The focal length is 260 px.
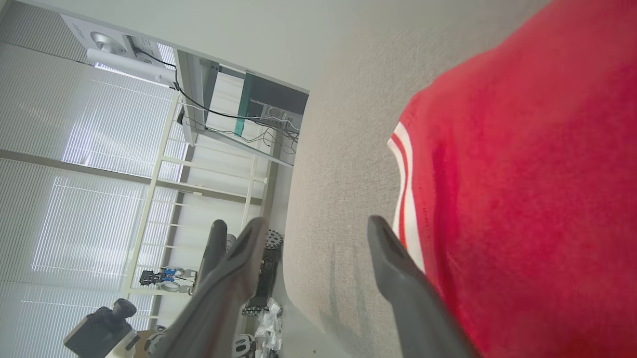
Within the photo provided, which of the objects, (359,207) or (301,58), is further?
(301,58)

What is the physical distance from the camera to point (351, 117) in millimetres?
296

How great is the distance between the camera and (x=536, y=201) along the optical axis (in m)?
0.087

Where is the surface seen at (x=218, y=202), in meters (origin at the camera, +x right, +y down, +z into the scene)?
(-0.821, 0.191, 2.078)

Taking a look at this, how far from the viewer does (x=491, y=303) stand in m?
0.096

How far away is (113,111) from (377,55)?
2.343 meters

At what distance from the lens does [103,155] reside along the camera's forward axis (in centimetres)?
186.7

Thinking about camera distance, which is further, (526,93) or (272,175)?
(272,175)

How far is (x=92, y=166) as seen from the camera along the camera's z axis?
6.029 ft

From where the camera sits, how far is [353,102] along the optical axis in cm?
29.8

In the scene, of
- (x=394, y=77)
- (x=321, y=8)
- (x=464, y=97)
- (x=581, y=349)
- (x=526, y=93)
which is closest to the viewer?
(x=581, y=349)

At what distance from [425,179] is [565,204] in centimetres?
5.3

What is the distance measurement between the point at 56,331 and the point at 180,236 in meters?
1.078

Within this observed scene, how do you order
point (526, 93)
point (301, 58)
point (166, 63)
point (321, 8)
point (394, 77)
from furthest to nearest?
point (166, 63) > point (301, 58) > point (321, 8) > point (394, 77) > point (526, 93)

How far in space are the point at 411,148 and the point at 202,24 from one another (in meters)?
0.803

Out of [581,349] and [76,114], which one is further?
[76,114]

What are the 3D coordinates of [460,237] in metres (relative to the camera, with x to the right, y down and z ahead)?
(0.061, 0.025, 0.108)

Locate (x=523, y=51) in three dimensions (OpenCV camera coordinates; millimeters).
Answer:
(79, -49, 101)

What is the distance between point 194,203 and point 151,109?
79.9cm

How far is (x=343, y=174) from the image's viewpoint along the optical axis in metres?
0.287

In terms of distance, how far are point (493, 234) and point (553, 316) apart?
32 millimetres

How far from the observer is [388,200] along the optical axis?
19.9 cm

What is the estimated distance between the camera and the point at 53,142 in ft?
5.845
